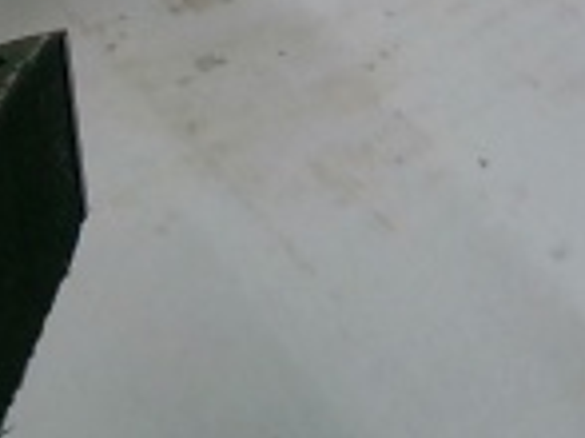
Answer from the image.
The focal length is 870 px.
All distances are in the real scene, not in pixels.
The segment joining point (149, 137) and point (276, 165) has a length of four centimetres.
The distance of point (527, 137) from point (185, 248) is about nine centimetres.
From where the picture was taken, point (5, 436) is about eighteen centimetres away.
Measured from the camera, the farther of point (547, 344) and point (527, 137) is point (527, 137).
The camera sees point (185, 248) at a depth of twenty-one centimetres.
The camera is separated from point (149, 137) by twenty-three centimetres.
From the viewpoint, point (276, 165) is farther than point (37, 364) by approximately three centimetres.
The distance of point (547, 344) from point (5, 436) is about eleven centimetres.
